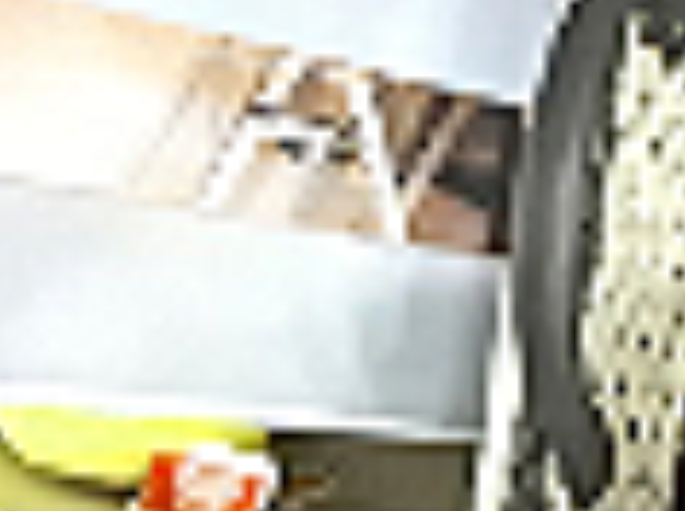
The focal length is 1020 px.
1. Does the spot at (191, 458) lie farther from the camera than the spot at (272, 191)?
yes
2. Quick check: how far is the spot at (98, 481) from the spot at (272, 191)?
roughly 6.1 inches
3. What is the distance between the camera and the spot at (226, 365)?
roughly 12.3 inches
